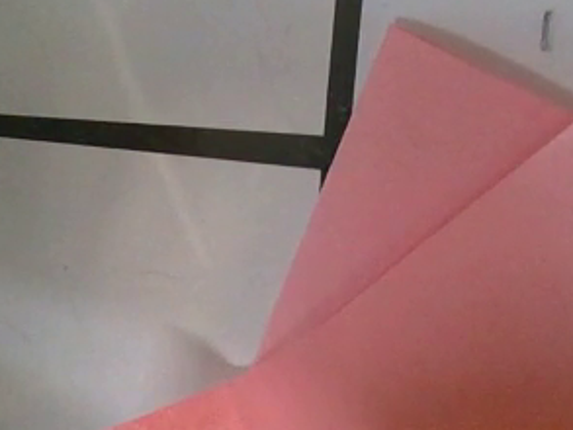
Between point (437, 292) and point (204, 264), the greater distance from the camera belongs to point (204, 264).
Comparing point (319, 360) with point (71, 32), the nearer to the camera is point (319, 360).
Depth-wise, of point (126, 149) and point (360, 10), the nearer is point (360, 10).
